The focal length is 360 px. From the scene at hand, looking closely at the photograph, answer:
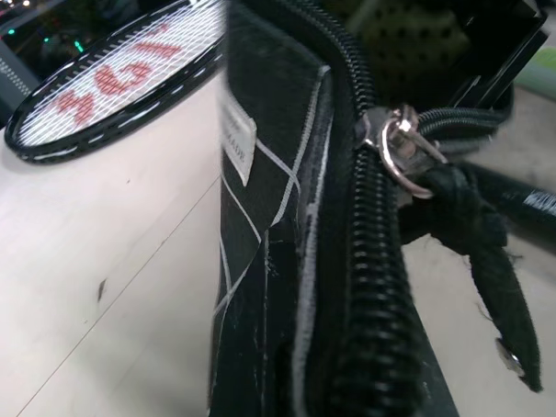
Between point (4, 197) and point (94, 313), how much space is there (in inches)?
9.07

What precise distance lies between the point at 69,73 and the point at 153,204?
1.048 feet

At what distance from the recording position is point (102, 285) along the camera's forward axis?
0.222 m

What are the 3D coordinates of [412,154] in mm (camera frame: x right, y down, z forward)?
(26, -10, 70)

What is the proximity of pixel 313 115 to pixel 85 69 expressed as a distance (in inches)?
19.67

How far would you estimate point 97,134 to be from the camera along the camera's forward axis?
33.4cm

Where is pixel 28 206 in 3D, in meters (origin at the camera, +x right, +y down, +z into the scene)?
(-0.228, -0.002, 0.323)

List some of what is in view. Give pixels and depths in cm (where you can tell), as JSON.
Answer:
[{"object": "white label", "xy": [238, 143]}, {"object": "pouch", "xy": [281, 264], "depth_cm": 7.2}]

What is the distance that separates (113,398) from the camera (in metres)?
0.168

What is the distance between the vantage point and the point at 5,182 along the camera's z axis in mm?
373

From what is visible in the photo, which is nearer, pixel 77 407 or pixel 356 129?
pixel 356 129

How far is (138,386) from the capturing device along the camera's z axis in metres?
0.168

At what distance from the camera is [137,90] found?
0.379 metres

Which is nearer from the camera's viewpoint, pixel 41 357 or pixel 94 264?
pixel 41 357

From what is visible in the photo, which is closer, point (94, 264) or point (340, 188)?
point (340, 188)

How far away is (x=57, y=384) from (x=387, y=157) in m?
0.206

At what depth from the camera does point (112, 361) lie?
182mm

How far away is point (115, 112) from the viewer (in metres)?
0.332
